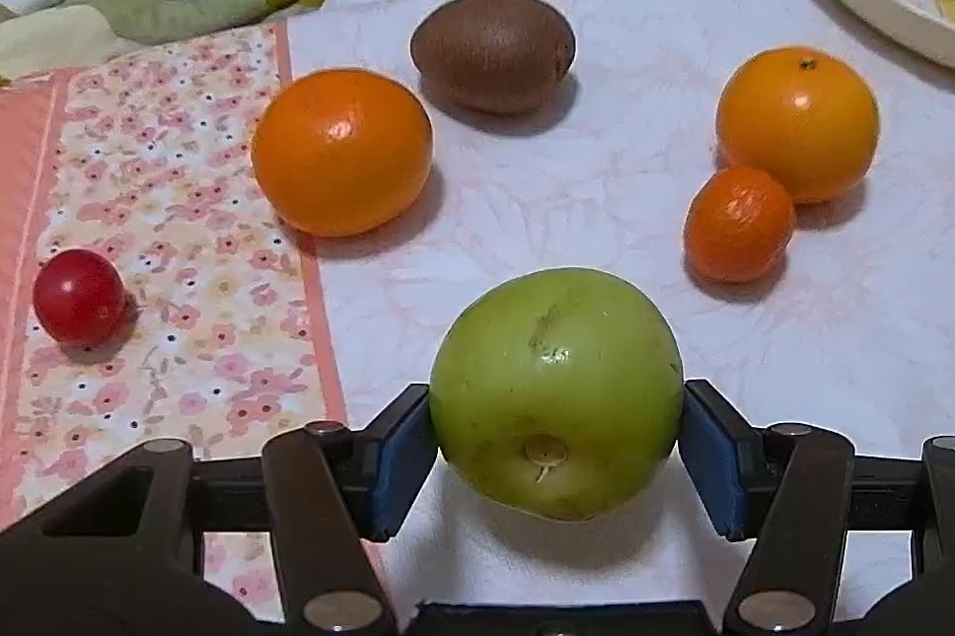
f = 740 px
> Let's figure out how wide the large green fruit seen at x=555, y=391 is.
About 0.047 meters.
